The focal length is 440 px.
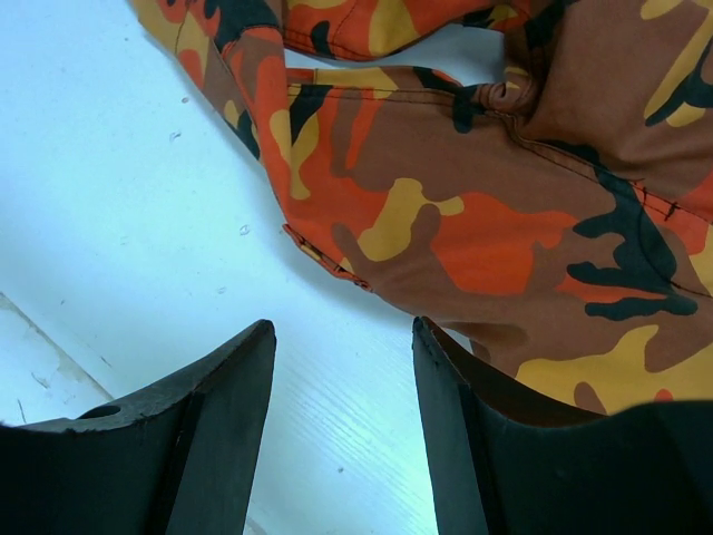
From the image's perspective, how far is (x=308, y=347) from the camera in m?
0.304

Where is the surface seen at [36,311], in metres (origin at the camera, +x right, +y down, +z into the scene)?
(-0.247, 0.031, 0.333)

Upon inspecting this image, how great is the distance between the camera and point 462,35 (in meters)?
0.291

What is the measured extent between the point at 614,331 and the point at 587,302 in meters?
0.020

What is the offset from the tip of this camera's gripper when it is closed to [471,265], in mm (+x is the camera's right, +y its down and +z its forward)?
(68, -22, 96)

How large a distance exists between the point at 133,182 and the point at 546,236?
291 millimetres

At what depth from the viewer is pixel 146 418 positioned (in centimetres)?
6.8

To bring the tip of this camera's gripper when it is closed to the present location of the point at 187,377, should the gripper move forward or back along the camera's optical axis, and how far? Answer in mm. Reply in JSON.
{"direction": "back", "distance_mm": 55}

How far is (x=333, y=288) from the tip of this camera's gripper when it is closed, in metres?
0.154

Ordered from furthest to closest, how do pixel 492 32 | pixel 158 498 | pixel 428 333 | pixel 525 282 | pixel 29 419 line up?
pixel 29 419 > pixel 492 32 > pixel 525 282 > pixel 428 333 > pixel 158 498

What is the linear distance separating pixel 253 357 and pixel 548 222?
0.698 feet

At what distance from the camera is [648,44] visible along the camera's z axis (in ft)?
0.732

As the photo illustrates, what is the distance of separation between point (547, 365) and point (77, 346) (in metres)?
0.326

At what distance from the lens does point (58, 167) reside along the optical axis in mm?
335

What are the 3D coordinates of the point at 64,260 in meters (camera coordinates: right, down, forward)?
(-0.224, -0.008, 0.331)

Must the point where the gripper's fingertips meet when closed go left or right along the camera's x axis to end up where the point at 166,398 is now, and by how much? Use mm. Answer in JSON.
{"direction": "left", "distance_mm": 31}

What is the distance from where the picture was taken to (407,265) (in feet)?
0.783

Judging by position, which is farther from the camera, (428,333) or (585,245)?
(585,245)

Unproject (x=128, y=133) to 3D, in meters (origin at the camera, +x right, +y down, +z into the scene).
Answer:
(-0.173, -0.103, 0.328)

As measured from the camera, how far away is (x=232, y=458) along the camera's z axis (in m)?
0.098

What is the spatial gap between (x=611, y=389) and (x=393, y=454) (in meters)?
0.139

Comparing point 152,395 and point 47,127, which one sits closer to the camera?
point 152,395

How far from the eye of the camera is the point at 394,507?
292 millimetres

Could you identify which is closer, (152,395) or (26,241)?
(152,395)

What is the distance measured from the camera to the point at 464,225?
261mm

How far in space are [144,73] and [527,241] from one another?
0.985 feet

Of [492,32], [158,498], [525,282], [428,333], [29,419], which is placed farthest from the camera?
[29,419]
